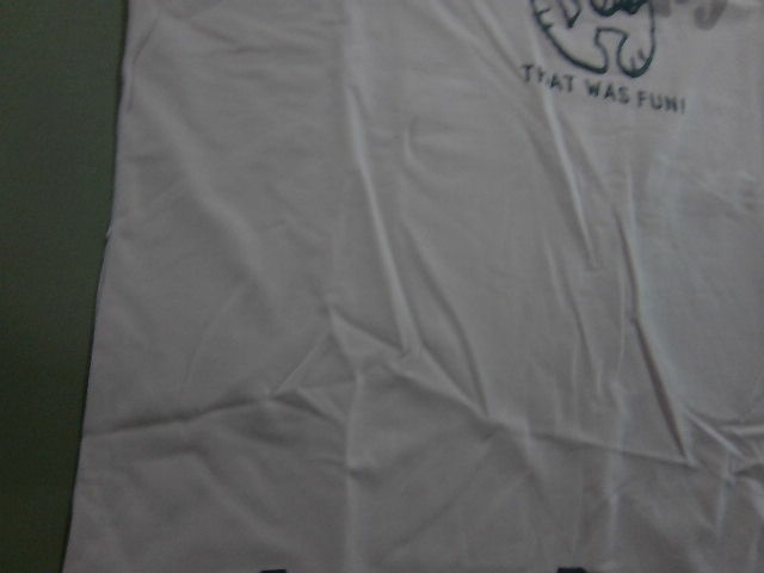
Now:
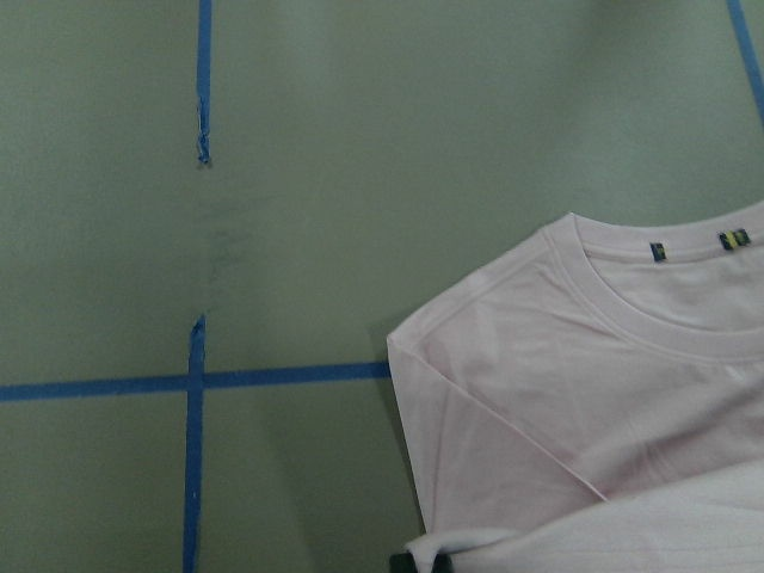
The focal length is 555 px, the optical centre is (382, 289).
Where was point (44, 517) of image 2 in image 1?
out of view
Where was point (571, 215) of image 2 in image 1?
out of view
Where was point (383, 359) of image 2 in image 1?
out of view
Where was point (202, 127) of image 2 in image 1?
out of view
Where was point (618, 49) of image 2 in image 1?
out of view
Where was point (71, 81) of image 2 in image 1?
out of view
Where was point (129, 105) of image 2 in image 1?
out of view
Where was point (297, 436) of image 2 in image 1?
out of view
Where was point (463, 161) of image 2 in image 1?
out of view
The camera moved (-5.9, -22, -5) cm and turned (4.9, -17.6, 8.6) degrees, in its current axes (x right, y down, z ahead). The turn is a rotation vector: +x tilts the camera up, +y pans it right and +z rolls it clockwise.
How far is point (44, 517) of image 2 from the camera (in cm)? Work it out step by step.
Same point in image 1: out of view, so can't triangulate
Depth by eye ≈ 33.3 cm
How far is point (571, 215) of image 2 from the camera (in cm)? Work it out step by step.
Same point in image 1: out of view, so can't triangulate
Depth by eye ≈ 37.0 cm
